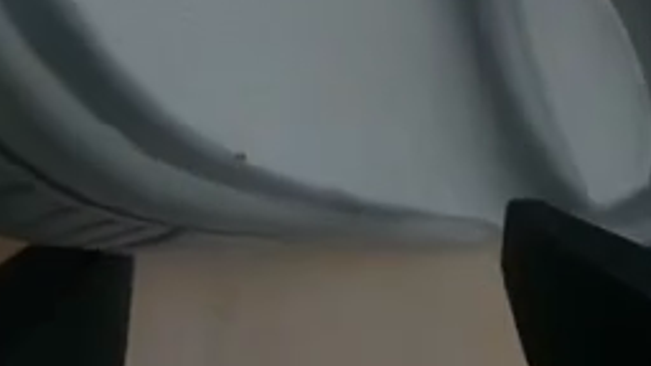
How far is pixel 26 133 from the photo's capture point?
73 millimetres

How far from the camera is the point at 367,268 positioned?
0.626 ft

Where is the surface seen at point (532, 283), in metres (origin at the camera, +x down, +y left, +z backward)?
(0.012, -0.024, -0.102)

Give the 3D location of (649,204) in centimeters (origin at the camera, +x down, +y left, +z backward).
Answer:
(0.4, -6.4, -17.3)

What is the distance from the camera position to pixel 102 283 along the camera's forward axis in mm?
89

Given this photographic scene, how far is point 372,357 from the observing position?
0.614 feet

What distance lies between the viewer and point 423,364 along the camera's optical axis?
0.200 m

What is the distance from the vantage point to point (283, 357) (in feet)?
0.547

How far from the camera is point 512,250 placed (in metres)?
0.110

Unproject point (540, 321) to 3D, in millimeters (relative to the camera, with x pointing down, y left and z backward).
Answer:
(16, -25, -101)

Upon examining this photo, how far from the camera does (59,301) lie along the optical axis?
7.6 cm

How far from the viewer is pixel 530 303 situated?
0.337 feet
